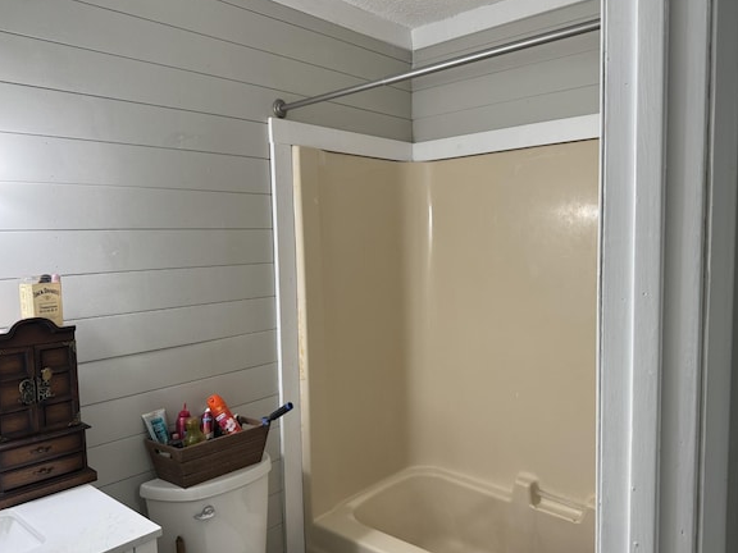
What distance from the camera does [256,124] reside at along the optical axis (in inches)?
84.9

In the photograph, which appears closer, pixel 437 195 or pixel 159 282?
pixel 159 282

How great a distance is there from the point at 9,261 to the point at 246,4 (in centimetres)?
116

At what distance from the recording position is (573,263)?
7.55ft

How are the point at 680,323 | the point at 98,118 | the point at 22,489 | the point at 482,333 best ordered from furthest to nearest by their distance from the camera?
the point at 482,333 > the point at 98,118 > the point at 22,489 > the point at 680,323

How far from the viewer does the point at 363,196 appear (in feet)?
8.28

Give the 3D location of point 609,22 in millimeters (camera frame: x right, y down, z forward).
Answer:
(260, -275, 649)

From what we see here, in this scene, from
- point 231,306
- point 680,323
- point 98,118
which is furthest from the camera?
point 231,306

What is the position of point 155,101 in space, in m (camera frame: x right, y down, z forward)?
(-0.66, -0.54, 1.88)

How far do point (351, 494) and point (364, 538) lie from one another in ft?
1.14

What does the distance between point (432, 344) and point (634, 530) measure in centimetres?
209

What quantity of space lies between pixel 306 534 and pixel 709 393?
6.49 feet

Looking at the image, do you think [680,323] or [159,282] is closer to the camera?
[680,323]

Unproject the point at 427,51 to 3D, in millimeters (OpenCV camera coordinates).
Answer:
(264, -1016, 2734)

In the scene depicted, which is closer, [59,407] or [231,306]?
[59,407]

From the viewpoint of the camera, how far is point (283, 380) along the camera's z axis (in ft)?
7.36

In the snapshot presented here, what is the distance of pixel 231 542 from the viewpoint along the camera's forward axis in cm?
182

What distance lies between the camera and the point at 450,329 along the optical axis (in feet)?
8.81

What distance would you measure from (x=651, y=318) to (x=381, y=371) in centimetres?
205

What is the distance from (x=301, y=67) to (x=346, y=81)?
245 mm

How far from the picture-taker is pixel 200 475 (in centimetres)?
178

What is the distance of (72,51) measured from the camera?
1.70 m

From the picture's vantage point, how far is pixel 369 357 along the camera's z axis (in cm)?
257
